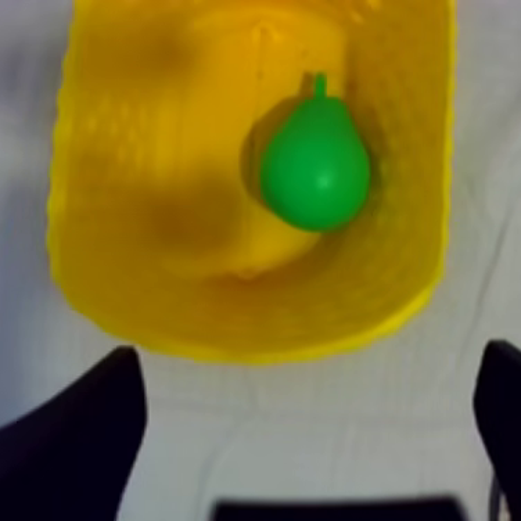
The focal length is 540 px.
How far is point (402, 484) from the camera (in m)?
0.378
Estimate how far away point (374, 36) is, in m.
0.310
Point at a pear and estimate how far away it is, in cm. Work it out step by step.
Position in the image: (313, 164)
Opposite edges: (283, 220), (353, 120)
Span in the image = √((353 - 283)² + (220 - 120)²) = 122 px
Physical span ≈ 7.1 cm
Depth = focal length · physical span / span in the image = 540 · 7.1 / 122 = 31.4 cm
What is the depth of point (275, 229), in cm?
34.8
